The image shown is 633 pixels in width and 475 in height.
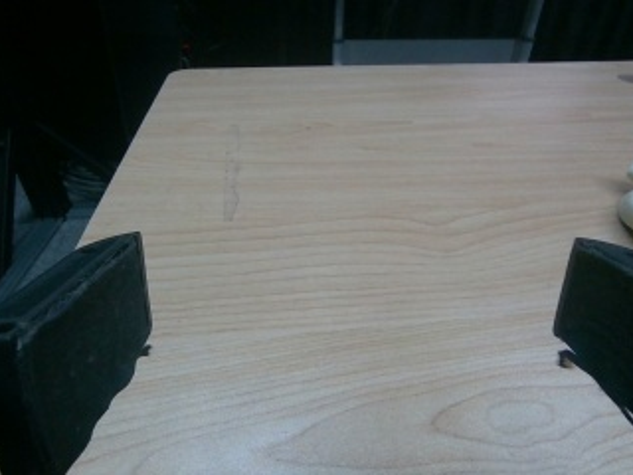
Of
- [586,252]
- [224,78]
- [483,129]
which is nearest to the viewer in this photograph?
[586,252]

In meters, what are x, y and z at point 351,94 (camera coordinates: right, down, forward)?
(0.036, -0.151, 0.452)

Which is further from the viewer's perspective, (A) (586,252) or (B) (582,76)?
(B) (582,76)

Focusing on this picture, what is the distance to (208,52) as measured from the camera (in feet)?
5.185

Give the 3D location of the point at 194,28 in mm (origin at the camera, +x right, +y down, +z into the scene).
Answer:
(-439, -753, 1538)

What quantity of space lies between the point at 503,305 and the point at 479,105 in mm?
294

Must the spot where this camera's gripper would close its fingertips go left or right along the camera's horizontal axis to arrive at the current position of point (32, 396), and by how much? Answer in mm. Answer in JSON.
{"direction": "left", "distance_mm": 45}

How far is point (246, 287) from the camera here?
204mm

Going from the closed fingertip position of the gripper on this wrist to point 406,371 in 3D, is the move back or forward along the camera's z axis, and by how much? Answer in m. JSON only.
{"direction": "forward", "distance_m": 0.053}

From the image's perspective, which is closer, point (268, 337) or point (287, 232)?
point (268, 337)

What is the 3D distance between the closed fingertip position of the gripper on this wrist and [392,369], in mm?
72

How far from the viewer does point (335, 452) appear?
0.140m

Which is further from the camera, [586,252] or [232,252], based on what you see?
[232,252]

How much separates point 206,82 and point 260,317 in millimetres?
375

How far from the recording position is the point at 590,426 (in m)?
0.149

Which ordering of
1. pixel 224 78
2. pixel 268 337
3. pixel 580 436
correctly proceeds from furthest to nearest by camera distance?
pixel 224 78 > pixel 268 337 > pixel 580 436

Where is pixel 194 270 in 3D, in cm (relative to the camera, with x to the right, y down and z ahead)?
(-6.1, 1.6, 21.5)

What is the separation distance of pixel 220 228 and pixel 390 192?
11.1cm

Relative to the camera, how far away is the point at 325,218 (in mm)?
254

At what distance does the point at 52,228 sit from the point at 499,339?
55.29 inches

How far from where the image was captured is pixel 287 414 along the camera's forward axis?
5.95 inches

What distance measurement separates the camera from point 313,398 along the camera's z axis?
0.514 feet

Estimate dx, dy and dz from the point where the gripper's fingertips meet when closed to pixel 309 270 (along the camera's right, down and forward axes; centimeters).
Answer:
(-1.2, 0.9, 10.2)

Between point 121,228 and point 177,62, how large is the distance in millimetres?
1341

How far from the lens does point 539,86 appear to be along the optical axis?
488mm

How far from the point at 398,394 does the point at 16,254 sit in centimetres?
133.1

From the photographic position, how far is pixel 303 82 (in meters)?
0.488
